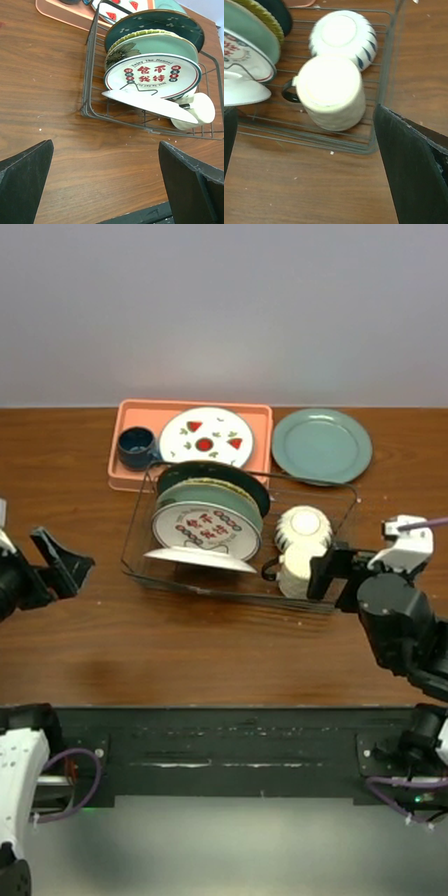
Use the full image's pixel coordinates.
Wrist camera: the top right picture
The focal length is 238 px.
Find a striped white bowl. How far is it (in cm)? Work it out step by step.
Pixel: (341, 37)
Endpoints: (312, 27), (377, 47)
Apparent size = sqrt((377 - 312)^2 + (47 - 27)^2) = 68 px
True size ≈ 10.5 cm
Depth = focal length * true size / apparent size = 238 * 10.5 / 68 = 36.8 cm
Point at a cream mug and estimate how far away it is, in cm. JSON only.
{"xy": [329, 88], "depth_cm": 28.4}
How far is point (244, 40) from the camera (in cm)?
28.7
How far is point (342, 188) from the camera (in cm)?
34.3
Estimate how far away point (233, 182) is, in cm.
38.6
